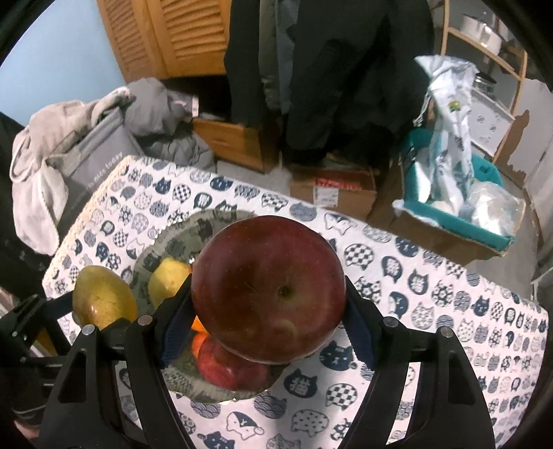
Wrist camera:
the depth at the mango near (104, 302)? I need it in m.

0.117 meters

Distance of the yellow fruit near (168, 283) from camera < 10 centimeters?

no

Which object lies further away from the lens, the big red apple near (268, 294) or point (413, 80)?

point (413, 80)

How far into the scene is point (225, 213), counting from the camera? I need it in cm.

31.9 centimeters

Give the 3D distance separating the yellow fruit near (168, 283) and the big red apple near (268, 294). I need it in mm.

198 millimeters

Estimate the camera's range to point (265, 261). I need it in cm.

8.5 centimeters

